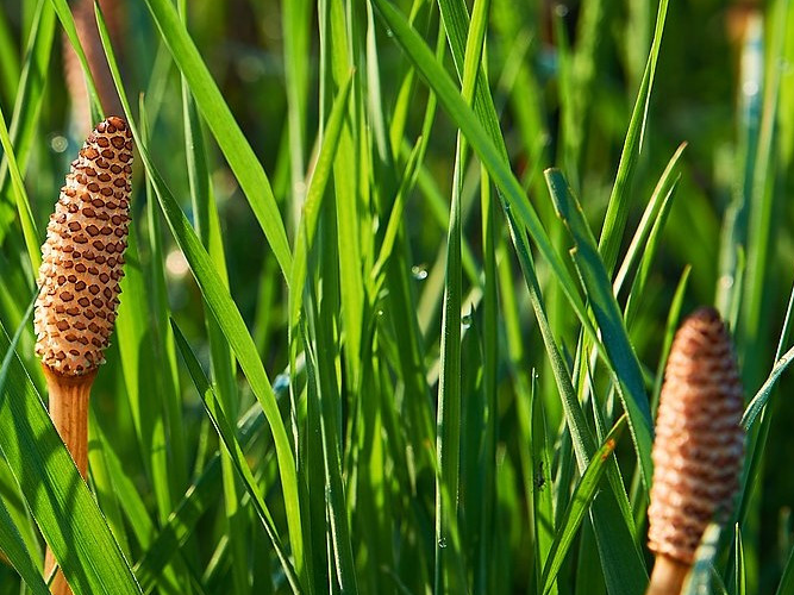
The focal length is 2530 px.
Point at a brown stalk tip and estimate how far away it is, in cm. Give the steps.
Pixel: (694, 438)
Edges: (680, 562), (712, 309)
Size in pixels = √((712 - 680)² + (562 - 309)²) = 255 px
Actual size ≈ 2.8 cm
Depth = focal length × actual size / size in pixels = 2530 × 2.8 / 255 = 27.8 cm
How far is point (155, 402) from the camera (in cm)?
38.8
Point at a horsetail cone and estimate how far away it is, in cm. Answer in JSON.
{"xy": [77, 329], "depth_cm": 31.3}
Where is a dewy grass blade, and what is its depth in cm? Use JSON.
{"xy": [29, 417], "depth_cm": 32.4}
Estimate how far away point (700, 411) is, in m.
0.28
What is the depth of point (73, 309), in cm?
31.1
